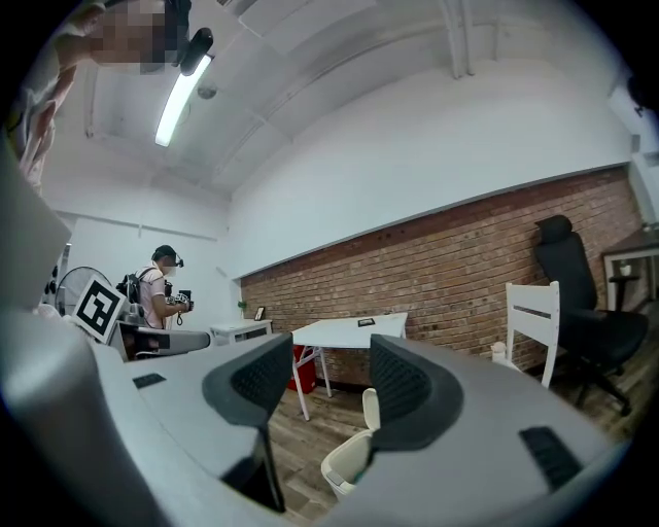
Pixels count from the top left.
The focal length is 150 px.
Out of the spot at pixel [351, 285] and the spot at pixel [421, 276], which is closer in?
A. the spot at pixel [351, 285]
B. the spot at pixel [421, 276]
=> B. the spot at pixel [421, 276]
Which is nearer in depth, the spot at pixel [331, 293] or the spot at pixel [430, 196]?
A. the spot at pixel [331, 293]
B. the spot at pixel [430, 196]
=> B. the spot at pixel [430, 196]
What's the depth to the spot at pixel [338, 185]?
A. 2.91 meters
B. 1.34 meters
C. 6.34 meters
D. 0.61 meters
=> B. 1.34 meters
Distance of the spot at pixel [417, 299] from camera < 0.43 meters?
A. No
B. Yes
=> A. No
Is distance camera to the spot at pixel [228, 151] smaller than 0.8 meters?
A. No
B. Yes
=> A. No
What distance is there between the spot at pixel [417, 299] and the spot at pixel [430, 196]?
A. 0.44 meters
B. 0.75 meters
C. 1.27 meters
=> B. 0.75 meters
